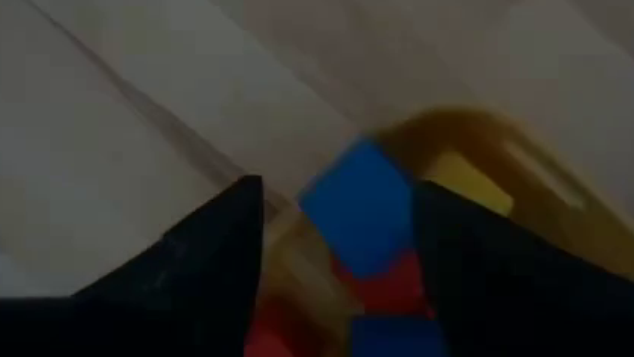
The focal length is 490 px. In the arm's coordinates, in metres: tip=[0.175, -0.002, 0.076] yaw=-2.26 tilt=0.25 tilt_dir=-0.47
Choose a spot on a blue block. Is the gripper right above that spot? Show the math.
Blue block: pixel (360, 209)
Spot straight below the gripper: (340, 157)
Offset right in the picture ~ 0.006 m
Offset up in the picture ~ -0.014 m
Picture right, in the arm's axes = (cos(yaw), sin(yaw)) = (cos(-2.26), sin(-2.26)) = (-0.636, -0.772)
Picture up, in the arm's axes = (-sin(yaw), cos(yaw)) = (0.772, -0.636)
Move = offset right * picture right + offset up * picture up = 0.006 * (-0.636, -0.772) + (-0.014) * (0.772, -0.636) = (-0.015, 0.004) m
Target = tip + move = (0.175, -0.002) + (-0.015, 0.004) = (0.160, 0.002) m
Distance to move = sqrt((-0.015)**2 + 0.004**2) = 0.016 m
Lined up (within 0.02 m)? 0.016 < 0.02, so yes
